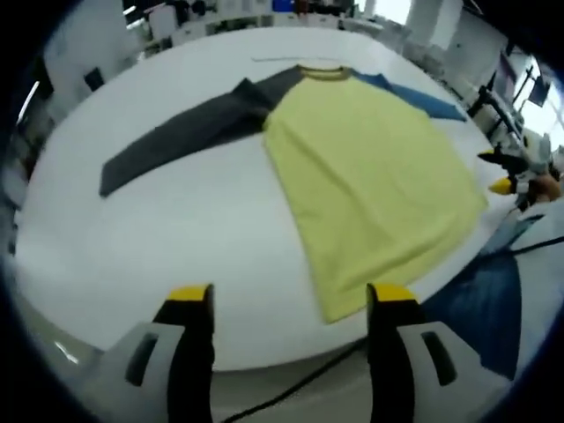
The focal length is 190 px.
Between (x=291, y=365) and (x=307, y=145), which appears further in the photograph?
(x=307, y=145)

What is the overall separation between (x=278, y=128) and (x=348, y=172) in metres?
0.112

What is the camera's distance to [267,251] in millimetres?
173

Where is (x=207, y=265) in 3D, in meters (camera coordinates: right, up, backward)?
(-0.079, -0.058, -0.163)

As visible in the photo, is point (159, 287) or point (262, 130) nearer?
point (159, 287)

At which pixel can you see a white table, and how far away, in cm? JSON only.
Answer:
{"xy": [159, 229], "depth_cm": 17.6}

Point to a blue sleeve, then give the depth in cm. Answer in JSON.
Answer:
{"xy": [414, 95], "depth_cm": 34.8}

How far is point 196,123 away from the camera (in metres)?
0.248

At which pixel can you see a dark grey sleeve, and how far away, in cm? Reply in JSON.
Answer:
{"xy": [185, 128], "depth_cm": 24.4}

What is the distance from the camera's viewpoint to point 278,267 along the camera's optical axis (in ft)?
0.548

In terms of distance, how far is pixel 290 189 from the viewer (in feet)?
0.663

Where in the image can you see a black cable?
(297, 385)

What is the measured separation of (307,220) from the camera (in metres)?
0.187

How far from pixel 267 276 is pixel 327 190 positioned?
109 mm

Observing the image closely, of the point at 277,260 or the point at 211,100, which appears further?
the point at 211,100

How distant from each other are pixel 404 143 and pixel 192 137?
0.326 m

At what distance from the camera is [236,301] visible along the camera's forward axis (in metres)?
0.150

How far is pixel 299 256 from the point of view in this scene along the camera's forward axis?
17.2cm

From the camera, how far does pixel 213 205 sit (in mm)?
192

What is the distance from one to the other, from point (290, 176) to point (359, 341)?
0.190 meters

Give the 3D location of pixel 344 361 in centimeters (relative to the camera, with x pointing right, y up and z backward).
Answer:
(5.2, -14.8, -12.6)
